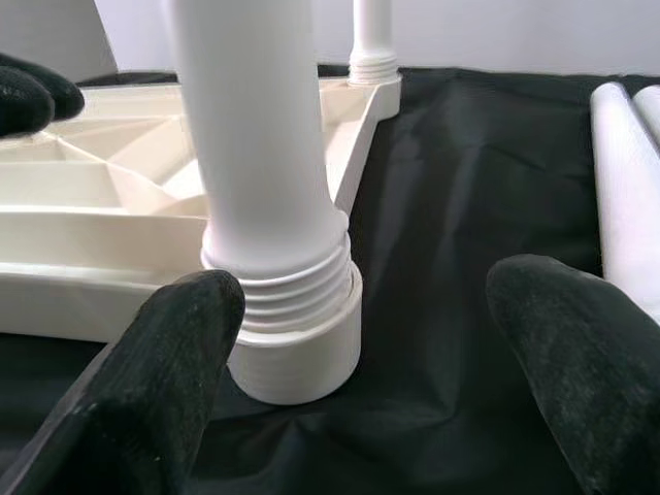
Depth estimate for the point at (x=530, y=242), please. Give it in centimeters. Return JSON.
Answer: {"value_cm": 21.2}
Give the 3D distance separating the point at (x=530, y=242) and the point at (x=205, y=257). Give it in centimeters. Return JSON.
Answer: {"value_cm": 16.4}
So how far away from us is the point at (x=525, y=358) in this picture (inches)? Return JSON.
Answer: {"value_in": 3.3}
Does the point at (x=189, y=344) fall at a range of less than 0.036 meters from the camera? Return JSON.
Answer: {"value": false}
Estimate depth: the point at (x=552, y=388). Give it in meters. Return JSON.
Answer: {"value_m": 0.074}
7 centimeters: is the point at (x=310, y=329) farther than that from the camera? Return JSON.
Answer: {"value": true}
